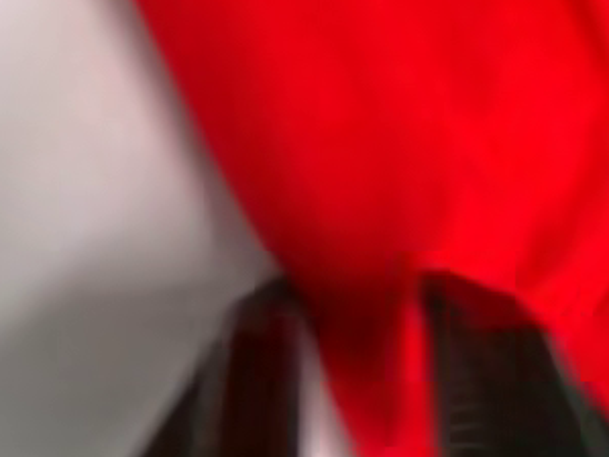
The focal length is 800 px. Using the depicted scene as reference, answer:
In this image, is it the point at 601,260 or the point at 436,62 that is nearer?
the point at 436,62

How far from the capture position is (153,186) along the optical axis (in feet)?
0.295

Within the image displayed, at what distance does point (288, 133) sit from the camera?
9.2cm

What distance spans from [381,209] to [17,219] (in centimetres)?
4.2

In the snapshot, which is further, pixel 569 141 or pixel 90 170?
pixel 569 141

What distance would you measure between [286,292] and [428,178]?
0.93 inches

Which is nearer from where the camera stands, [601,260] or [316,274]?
[316,274]

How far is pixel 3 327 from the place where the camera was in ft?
0.278

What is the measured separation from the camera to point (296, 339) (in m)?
0.079

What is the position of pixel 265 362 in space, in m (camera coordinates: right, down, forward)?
(-0.004, 0.012, 0.075)

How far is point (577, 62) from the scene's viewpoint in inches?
4.66

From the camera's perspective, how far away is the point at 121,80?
8.6 centimetres

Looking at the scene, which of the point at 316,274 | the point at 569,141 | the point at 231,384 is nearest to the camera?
the point at 231,384

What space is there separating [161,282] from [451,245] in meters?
0.039

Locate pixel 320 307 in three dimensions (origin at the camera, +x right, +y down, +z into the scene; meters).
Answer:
(0.002, 0.010, 0.098)

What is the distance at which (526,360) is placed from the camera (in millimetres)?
73

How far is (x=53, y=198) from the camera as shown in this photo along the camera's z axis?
0.086 metres

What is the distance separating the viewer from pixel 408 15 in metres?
0.097

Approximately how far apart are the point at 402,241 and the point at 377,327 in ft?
0.037

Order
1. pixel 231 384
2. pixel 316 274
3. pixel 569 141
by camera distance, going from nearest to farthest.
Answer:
pixel 231 384
pixel 316 274
pixel 569 141

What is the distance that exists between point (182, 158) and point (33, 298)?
2.2 cm

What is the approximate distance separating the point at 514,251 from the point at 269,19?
0.053 metres

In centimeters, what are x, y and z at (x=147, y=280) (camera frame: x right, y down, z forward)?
(-1.8, 0.6, 9.1)
